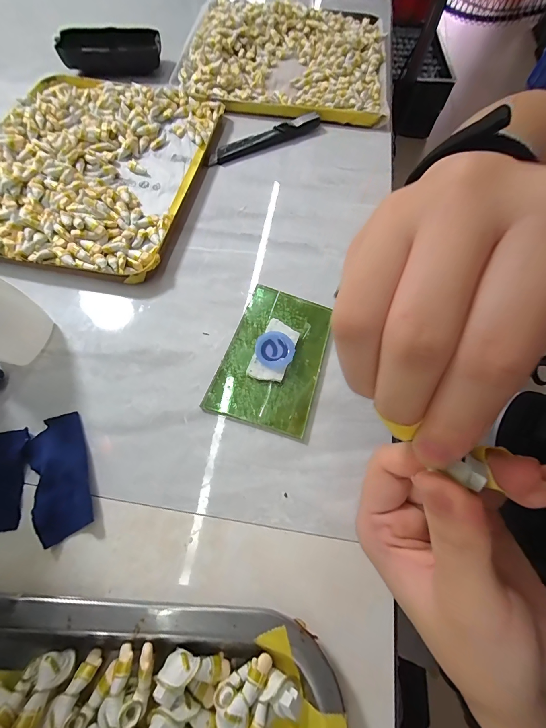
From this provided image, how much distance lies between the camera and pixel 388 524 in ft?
0.457

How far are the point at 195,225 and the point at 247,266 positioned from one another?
2.56 inches

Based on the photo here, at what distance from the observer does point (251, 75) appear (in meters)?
0.354

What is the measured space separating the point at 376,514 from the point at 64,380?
21.0 cm

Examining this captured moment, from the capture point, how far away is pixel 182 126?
309 mm

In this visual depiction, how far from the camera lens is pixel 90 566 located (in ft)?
0.535

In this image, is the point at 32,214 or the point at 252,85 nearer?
the point at 32,214

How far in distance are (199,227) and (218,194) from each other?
4.3 cm

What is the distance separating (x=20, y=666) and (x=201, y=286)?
23.8cm

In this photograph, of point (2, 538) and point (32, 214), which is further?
point (32, 214)

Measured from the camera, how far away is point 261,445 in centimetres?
19.4

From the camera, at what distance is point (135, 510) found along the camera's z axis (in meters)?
0.177

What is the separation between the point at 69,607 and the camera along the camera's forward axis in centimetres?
14.2

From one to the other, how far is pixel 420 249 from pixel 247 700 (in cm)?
19.1

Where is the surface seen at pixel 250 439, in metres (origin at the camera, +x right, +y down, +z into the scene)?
(-0.014, 0.049, 0.195)

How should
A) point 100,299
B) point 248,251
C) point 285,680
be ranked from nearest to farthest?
point 285,680 < point 100,299 < point 248,251

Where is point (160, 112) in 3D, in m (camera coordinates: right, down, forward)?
(-0.117, -0.260, 0.314)

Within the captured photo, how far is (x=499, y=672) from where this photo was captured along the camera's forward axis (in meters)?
0.104

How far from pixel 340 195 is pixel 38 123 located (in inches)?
11.95

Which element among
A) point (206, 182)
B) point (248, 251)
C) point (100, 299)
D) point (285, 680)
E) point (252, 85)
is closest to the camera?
point (285, 680)

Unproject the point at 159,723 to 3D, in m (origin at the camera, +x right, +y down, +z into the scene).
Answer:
(-0.048, 0.153, 0.129)

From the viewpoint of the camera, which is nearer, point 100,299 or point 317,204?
point 100,299

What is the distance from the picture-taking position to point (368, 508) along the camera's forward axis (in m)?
0.145
